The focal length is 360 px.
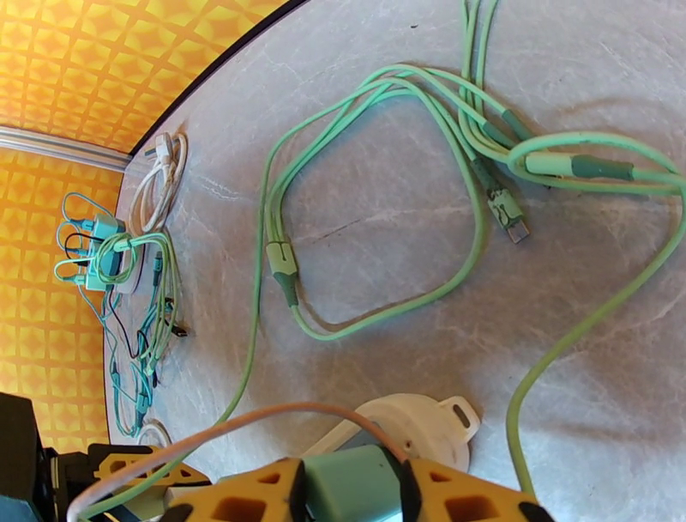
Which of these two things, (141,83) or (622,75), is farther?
(141,83)

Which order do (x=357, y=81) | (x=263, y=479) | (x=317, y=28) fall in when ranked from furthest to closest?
1. (x=317, y=28)
2. (x=357, y=81)
3. (x=263, y=479)

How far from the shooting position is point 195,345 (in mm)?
288

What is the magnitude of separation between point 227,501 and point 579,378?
121 mm

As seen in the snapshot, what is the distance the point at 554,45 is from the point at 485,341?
5.62 inches

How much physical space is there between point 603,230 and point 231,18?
41.4cm

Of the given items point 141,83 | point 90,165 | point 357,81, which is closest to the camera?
point 357,81

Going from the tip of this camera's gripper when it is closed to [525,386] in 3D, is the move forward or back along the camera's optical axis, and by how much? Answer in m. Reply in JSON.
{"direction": "forward", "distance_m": 0.034}

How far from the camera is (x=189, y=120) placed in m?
0.377

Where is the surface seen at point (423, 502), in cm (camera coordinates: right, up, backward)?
(1.4, -4.8, -6.6)

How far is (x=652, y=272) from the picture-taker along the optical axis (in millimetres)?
96

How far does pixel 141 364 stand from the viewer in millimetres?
374

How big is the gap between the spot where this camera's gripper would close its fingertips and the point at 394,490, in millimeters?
17

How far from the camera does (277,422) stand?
0.211 m

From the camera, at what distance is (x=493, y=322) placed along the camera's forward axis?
0.136 meters

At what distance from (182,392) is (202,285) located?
0.110 metres

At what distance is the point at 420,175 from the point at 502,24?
9.9 cm

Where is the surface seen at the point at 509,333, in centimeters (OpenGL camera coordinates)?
(6.0, -2.0, -13.1)

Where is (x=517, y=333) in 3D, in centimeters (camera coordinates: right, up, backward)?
(6.3, -2.0, -13.0)

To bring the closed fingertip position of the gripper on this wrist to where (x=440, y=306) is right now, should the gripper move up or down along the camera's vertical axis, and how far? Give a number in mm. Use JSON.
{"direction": "up", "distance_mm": 38}

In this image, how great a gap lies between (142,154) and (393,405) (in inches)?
23.93

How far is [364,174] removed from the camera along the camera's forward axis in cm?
18.7

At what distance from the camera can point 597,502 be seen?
0.309 ft

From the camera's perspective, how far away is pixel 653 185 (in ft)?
0.307

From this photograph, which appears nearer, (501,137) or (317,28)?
(501,137)

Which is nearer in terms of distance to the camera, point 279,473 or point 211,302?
point 279,473

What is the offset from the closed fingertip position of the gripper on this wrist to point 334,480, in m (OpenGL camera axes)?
(-0.008, -0.007, 0.000)
